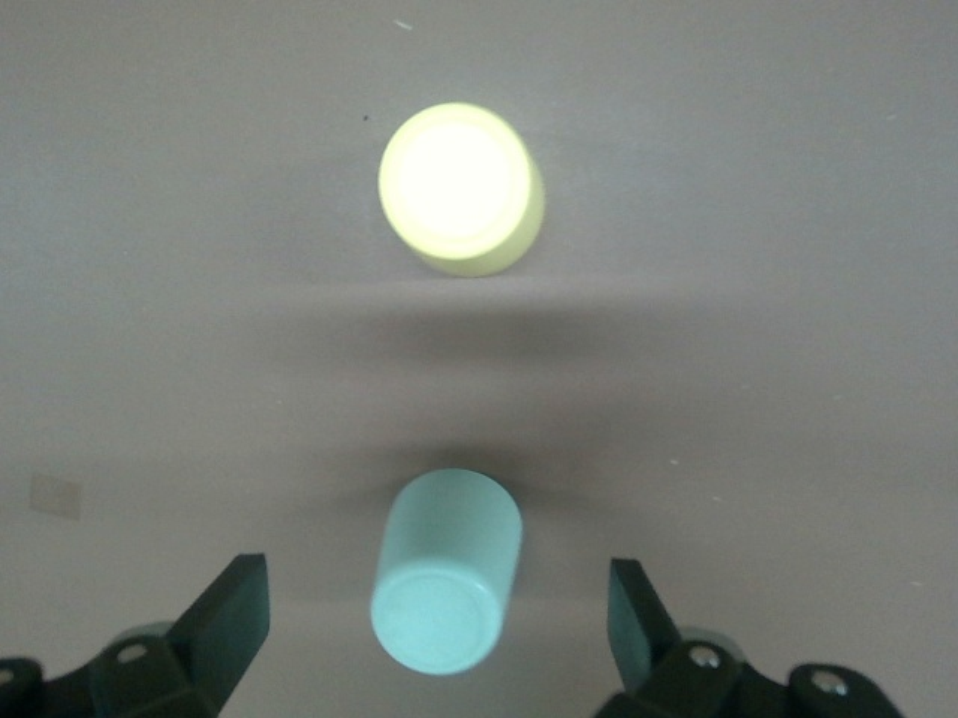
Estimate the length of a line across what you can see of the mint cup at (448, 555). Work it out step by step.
Physical size ≈ 10.0 cm
Edge pixels: (426, 671), (466, 470)
Size in pixels = √((466 − 426)² + (671 − 470)²) = 205 px
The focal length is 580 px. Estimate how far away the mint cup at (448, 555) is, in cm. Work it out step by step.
Distance from the camera = focal length × physical size ÷ size in pixels = 580 × 10.0 ÷ 205 = 28.3 cm
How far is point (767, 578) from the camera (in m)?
0.323
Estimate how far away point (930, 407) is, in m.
0.302
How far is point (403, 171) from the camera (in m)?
0.212
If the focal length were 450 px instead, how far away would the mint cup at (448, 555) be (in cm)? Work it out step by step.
Distance from the camera = focal length × physical size ÷ size in pixels = 450 × 10.0 ÷ 205 = 22.0 cm
